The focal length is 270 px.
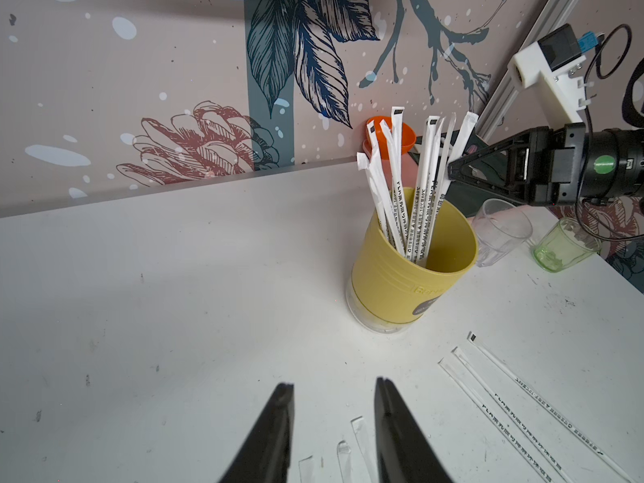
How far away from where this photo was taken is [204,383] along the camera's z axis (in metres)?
0.310

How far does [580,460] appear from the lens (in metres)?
0.317

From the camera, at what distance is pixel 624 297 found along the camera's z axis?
19.27 inches

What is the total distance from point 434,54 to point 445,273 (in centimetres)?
54.1

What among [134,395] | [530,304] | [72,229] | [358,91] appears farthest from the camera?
[358,91]

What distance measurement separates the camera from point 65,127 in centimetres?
39.5

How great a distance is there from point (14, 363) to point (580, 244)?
0.798 meters

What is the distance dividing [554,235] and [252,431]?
0.587 metres

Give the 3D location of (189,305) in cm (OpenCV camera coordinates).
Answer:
(-16.8, 7.7, 35.9)

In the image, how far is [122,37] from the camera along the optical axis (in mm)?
357

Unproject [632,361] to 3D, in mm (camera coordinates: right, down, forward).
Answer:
(494, 178, 411)

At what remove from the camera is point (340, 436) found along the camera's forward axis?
299 mm

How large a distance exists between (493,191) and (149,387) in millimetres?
405

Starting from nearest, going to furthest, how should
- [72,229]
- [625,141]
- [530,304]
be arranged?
1. [625,141]
2. [72,229]
3. [530,304]

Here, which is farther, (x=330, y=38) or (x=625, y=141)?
(x=330, y=38)

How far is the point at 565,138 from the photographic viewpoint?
8.43 inches

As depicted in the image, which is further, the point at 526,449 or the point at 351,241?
the point at 351,241

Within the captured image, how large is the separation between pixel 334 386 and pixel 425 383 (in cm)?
11.8

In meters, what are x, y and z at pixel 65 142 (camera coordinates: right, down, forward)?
(-0.365, -0.132, 0.406)

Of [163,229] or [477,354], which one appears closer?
[477,354]

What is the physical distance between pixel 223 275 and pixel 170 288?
0.065 m

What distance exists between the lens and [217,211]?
0.456 meters

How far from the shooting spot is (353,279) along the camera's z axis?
35.8 cm
